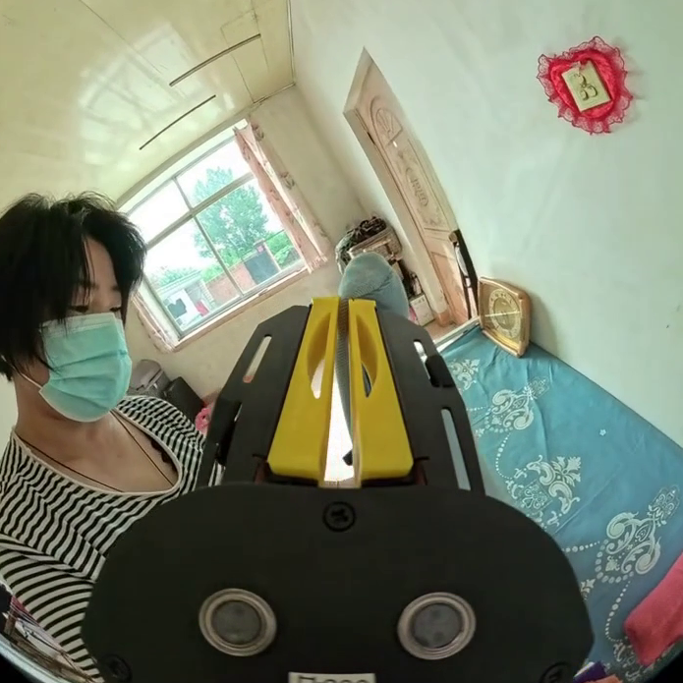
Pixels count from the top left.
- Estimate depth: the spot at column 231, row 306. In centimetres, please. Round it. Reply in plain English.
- The distance from the camera to the spot at column 231, row 306 comes out to 432cm.
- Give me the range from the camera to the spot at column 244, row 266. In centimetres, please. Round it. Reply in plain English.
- From where the picture was taken, the spot at column 244, row 266 is about 404cm away.
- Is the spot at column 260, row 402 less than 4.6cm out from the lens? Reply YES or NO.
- NO
